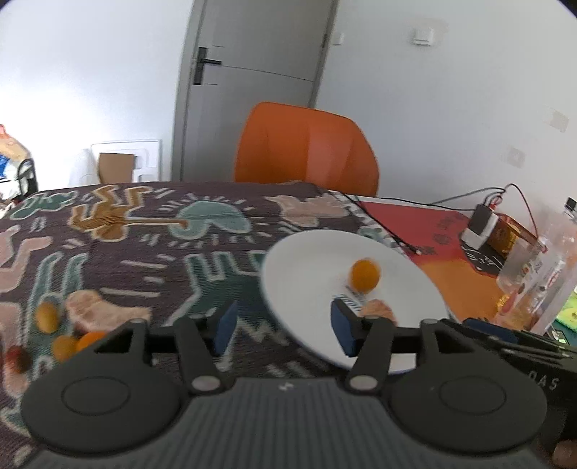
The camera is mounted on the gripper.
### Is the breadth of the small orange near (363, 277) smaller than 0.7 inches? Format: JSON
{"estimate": false}

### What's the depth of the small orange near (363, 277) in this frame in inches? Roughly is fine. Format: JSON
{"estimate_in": 11}

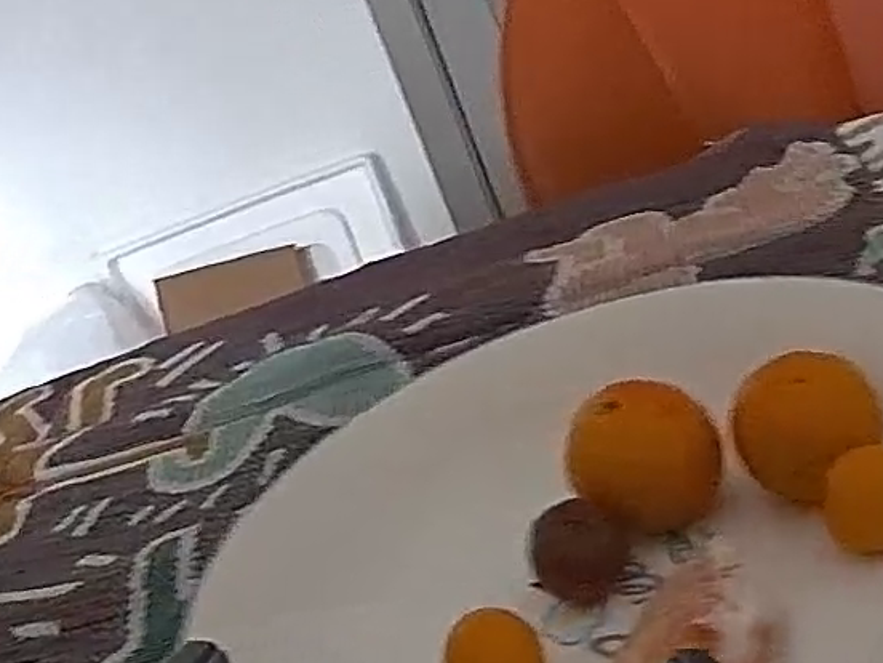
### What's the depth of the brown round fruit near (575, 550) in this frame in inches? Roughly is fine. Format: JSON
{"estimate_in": 11}

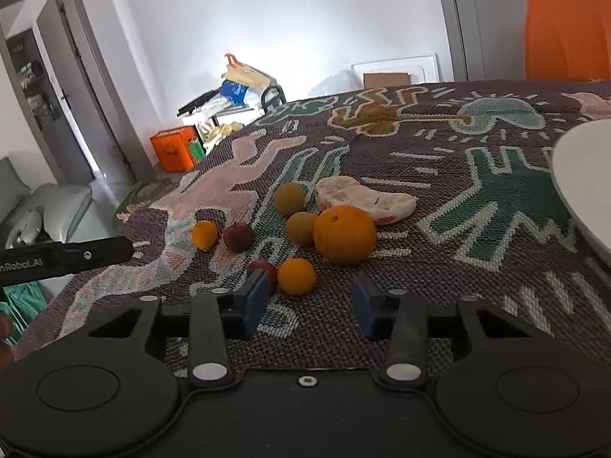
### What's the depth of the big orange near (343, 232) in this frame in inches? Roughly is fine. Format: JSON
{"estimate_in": 8}

